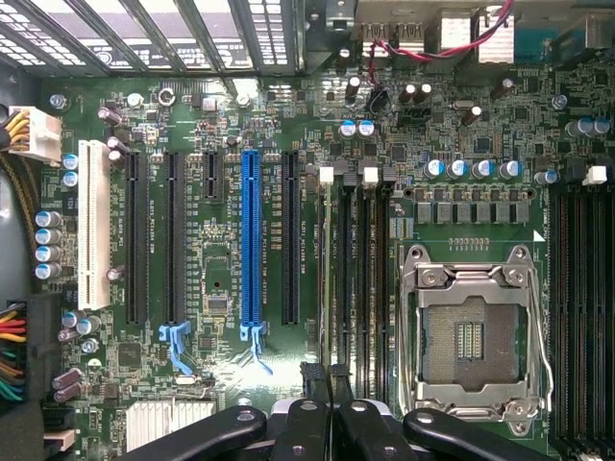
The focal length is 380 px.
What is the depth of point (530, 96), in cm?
20.6
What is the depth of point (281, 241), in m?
0.204
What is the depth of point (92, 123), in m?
0.205
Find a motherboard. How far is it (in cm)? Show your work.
Location: (270, 230)
Opposite edges: (40, 264), (551, 259)
Span in pixels = √((551 − 40)² + (264 − 259)²) = 511 px
Actual span ≈ 27.4 cm
Depth = focal length × actual span / span in pixels = 380 × 27.4 / 511 = 20.4 cm
